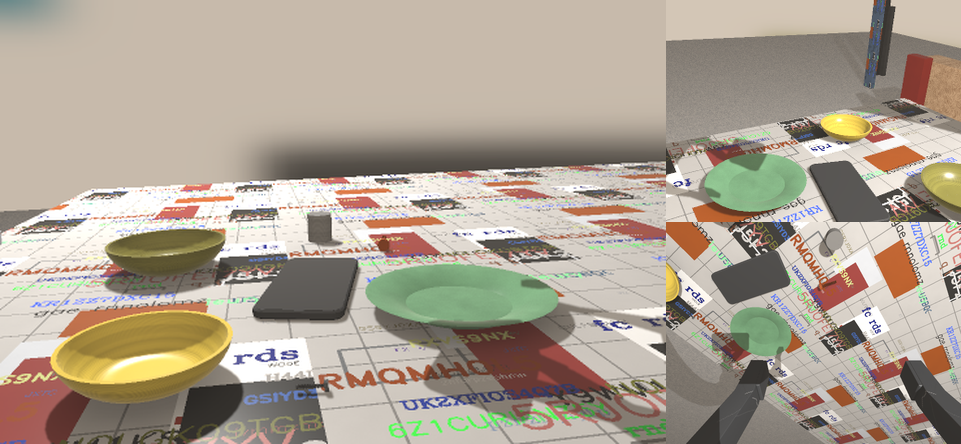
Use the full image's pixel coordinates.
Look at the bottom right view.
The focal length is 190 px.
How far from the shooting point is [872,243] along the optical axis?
1.187 ft

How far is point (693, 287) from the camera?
427 mm

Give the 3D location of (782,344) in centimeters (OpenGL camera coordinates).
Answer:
(-8.1, -3.1, -50.2)

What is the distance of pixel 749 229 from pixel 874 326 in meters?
0.343

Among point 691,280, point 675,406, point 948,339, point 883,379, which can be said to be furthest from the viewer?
point 675,406

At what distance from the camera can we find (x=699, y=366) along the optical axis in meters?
1.498

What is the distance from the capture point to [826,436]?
2.675 ft

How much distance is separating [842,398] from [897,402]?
0.630 feet

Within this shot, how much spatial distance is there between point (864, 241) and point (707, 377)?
1.640 meters

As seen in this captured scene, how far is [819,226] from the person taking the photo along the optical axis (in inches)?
13.68

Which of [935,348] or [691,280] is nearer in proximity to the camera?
[691,280]

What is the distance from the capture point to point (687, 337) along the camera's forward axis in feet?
1.683

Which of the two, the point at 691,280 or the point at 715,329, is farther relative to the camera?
the point at 715,329

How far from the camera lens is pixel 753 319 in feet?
1.533

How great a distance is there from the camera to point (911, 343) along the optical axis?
1.641 feet

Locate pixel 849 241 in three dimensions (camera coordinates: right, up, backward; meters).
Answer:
(0.068, 0.172, -0.361)

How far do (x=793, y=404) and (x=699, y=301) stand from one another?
0.447 meters
